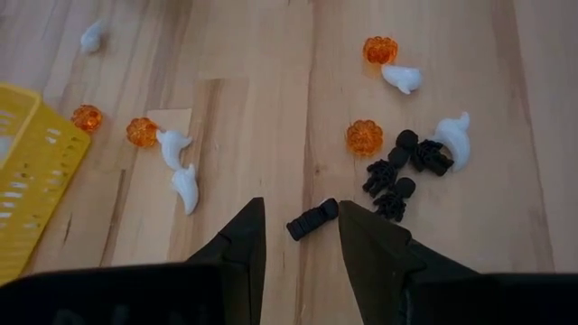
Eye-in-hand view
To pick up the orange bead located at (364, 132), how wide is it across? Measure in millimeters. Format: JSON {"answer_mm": 22}
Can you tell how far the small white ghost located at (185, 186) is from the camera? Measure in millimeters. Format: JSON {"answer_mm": 201}
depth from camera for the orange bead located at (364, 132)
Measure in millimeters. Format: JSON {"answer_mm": 186}
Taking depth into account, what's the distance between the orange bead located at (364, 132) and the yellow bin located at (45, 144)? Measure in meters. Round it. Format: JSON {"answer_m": 0.22}
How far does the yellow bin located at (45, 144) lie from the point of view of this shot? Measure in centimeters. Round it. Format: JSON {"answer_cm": 20}
